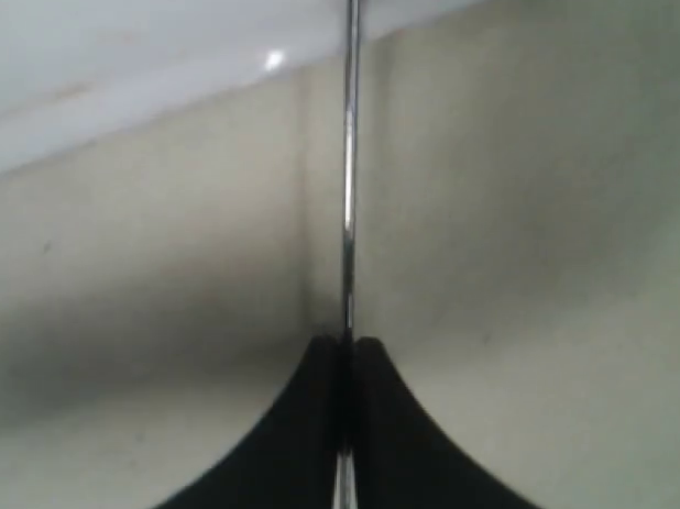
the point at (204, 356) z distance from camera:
11.3 cm
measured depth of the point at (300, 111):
10.5 cm
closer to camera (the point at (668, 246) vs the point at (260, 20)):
the point at (260, 20)
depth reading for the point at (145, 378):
11.0 cm
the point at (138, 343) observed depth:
10.6 cm
